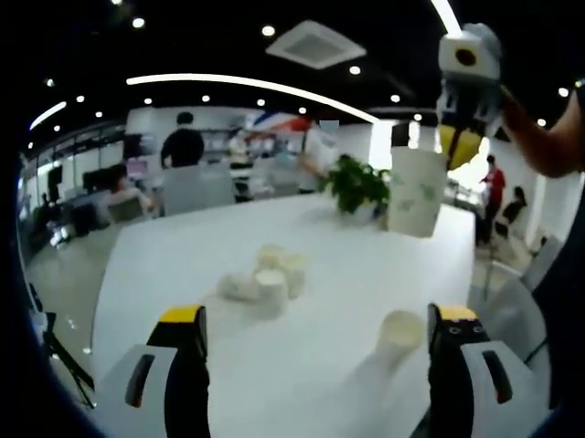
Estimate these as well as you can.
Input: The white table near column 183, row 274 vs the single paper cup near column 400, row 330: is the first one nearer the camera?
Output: No
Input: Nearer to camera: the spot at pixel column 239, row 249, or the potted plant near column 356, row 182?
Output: The spot at pixel column 239, row 249
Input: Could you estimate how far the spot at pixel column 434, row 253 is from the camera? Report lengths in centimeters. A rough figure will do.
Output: Roughly 65cm
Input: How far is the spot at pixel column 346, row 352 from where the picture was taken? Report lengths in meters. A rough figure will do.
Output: Roughly 0.28m
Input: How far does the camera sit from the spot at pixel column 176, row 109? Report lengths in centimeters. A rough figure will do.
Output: Roughly 316cm
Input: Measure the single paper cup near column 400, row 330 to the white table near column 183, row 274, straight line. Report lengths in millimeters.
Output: Roughly 516mm
